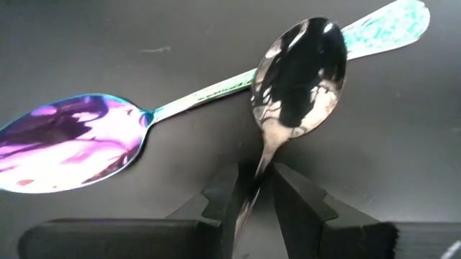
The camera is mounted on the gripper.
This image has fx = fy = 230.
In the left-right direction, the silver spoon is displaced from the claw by 0.7 inches to the right.
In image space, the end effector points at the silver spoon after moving up.
